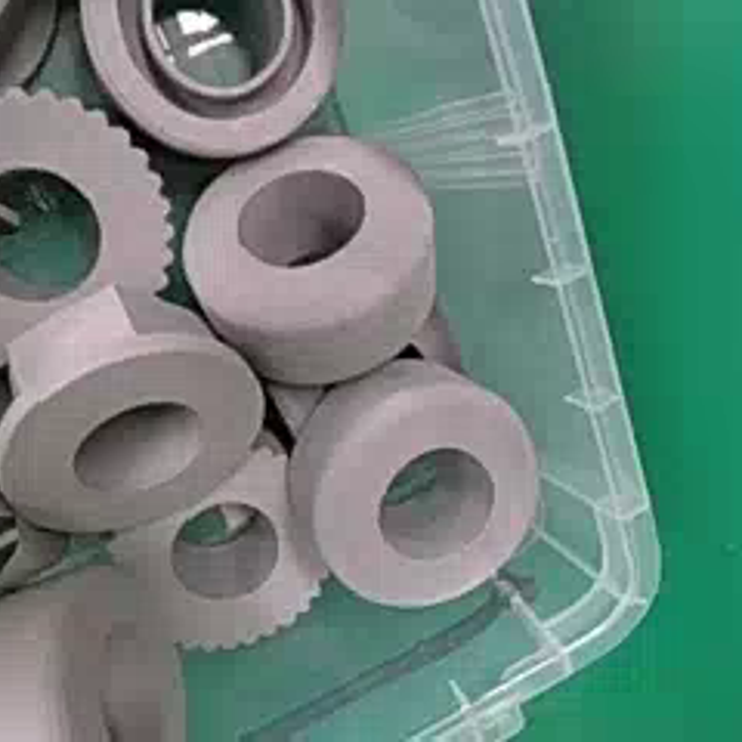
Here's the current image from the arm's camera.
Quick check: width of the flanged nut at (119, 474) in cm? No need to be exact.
About 9 cm.

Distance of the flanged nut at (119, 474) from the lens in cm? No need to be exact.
About 26 cm.

